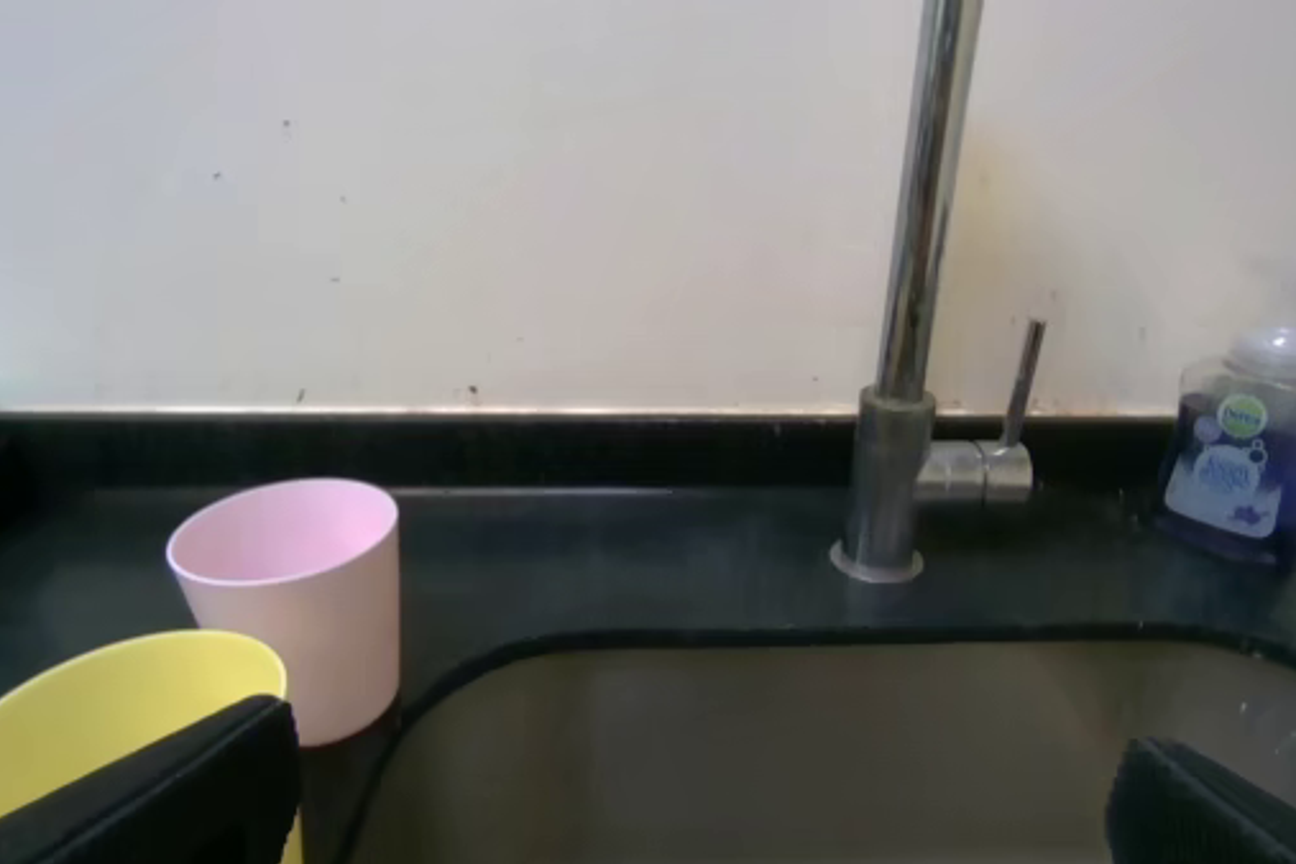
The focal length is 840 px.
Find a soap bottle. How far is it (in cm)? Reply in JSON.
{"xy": [1261, 423], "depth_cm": 42.9}
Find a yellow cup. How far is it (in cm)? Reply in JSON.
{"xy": [131, 691], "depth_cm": 24.6}
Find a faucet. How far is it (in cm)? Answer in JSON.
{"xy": [908, 471], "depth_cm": 40.6}
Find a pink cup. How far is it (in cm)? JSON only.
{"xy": [244, 548], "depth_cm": 31.8}
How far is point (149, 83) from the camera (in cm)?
41.0
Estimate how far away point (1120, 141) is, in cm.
44.7
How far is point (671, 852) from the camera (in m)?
0.397
